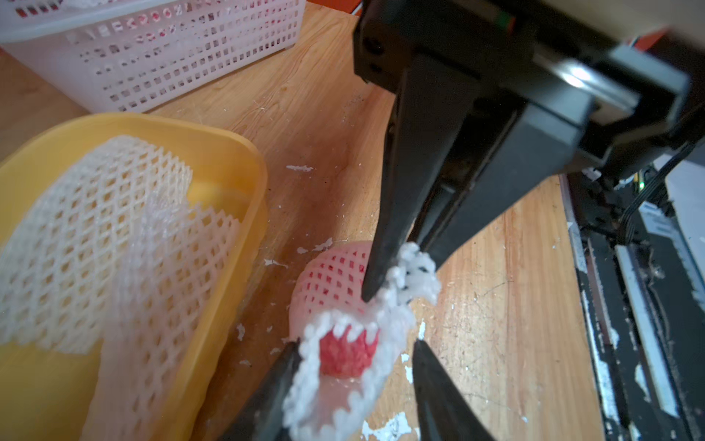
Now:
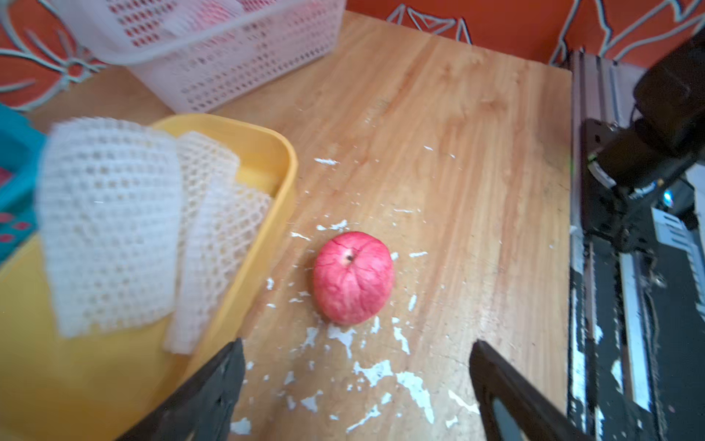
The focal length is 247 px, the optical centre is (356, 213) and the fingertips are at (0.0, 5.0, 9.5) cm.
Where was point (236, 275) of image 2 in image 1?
[192, 338]
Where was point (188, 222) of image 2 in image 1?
[116, 262]
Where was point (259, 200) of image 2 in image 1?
[219, 225]
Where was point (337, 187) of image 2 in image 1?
[317, 199]
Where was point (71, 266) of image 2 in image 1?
out of view
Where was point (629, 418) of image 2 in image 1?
[662, 429]
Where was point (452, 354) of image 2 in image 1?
[476, 390]
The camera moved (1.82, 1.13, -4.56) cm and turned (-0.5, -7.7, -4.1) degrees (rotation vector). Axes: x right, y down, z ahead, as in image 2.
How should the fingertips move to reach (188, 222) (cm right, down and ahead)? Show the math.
Match in image 1: (116, 262)
Lens distortion: small, but non-square pixels can throw off triangulation
Depth by eye ≈ 21.5 cm
Right of the camera = (x − centre x) × depth ÷ focal length = (188 − 356) × 21.5 ÷ 247 = -14.6 cm
Down from the camera = (y − centre y) × depth ÷ focal length = (222 − 213) × 21.5 ÷ 247 = 0.8 cm
From the fingertips = (right, down, depth) − fingertips = (-14.6, 0.8, 21.5) − (0.0, 5.0, 9.5) = (-14.6, -4.2, 12.0) cm
Between the fingers? no
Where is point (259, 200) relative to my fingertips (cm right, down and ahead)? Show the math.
Match in image 1: (219, 225)
Lens distortion: small, but non-square pixels can throw off triangulation
Depth by eye ≈ 21.3 cm
Right of the camera = (x − centre x) × depth ÷ focal length = (259 − 356) × 21.3 ÷ 247 = -8.4 cm
Down from the camera = (y − centre y) × depth ÷ focal length = (200 − 213) × 21.3 ÷ 247 = -1.1 cm
From the fingertips = (right, down, depth) − fingertips = (-8.4, -1.1, 21.3) − (0.0, 5.0, 9.5) = (-8.4, -6.1, 11.8) cm
Between the fingers? no
